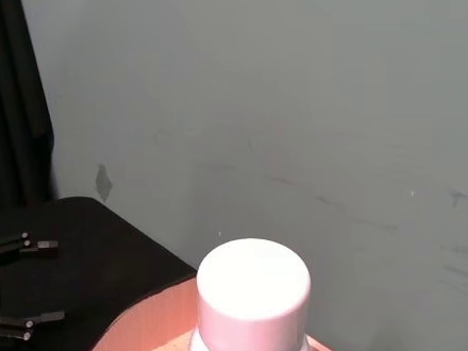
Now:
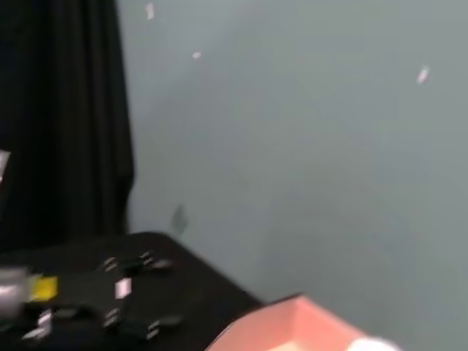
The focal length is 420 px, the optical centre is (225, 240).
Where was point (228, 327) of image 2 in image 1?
[116, 319]
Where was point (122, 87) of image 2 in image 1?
[21, 31]
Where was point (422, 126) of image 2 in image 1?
[342, 47]
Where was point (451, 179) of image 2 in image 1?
[378, 113]
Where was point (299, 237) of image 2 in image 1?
[222, 194]
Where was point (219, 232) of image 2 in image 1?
[143, 193]
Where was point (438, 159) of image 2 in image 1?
[362, 88]
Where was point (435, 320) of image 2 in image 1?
[370, 281]
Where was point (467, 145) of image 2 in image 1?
[394, 68]
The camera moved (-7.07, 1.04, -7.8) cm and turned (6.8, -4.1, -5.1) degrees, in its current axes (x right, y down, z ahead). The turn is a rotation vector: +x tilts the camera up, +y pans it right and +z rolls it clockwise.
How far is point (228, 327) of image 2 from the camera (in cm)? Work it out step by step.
Same point in image 1: (116, 319)
Lens distortion: small
With the camera's turn undone = (116, 319) rotated by (-6.8, 4.1, 5.1) degrees = (136, 361)
Parallax in x = 136 - 228 = -92 px
Pixels from centre = 136 - 225 = -89 px
Depth = (focal length * move right - pixels from centre * move ahead) / parallax = (420 * (-7.07) - (-89) * (-7.8)) / (-92) = (-2969.4 - 694.2) / (-92) = -3663.6 / (-92) = 39.8 cm
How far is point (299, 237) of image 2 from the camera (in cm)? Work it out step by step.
Same point in image 1: (222, 194)
Lens distortion: small
With the camera's turn undone = (222, 194) rotated by (-6.8, 4.1, 5.1) degrees = (254, 245)
Parallax in x = 254 - 299 = -45 px
Pixels from centre = 254 - 225 = 29 px
Depth = (focal length * move right - pixels from centre * move ahead) / parallax = (420 * (-7.07) - 29 * (-7.8)) / (-45) = (-2969.4 - (-226.2)) / (-45) = -2743.2 / (-45) = 61.0 cm
